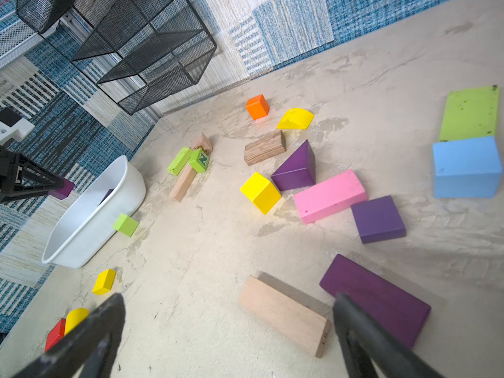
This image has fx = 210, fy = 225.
Prompt: Of the statements the purple brick @ (395, 309) is nearer or the pink bar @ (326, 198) is nearer, regarding closeness to the lens, which one is an error?
Response: The pink bar is nearer.

Prompt: Hit the purple cube @ (379, 221) sideways toward the nearest side edge of the frame. Which way is that, left or right?
Response: Right.

Prompt: Would the purple brick @ (395, 309) appear on the left or right if this photo were shown mirrored?
Response: Left.

Prompt: To blur out the purple cube @ (379, 221) for privacy, which half of the image should I blur, right or left?
Response: Right.

